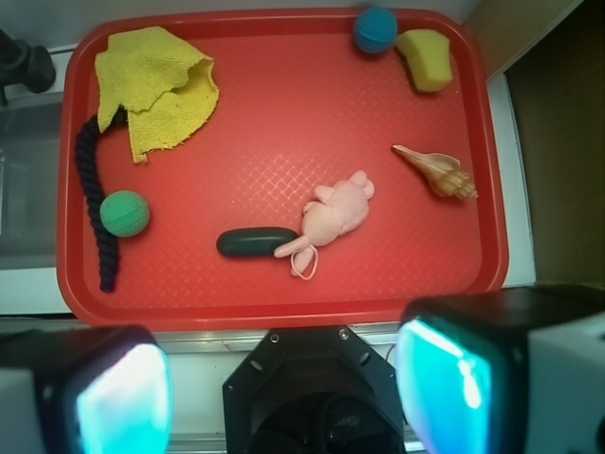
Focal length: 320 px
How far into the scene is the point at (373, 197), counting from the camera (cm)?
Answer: 30.4 cm from the camera.
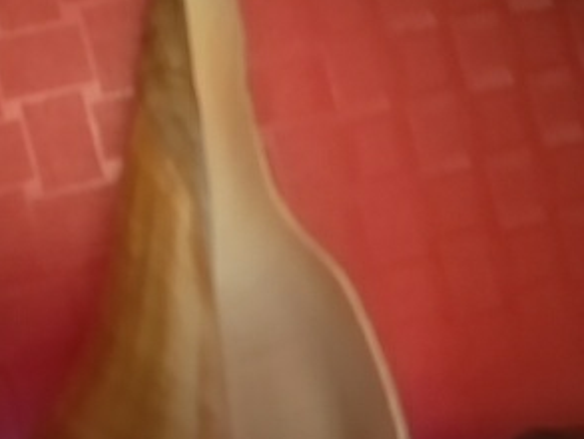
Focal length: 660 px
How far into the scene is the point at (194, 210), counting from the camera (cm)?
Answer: 5.3 cm from the camera.
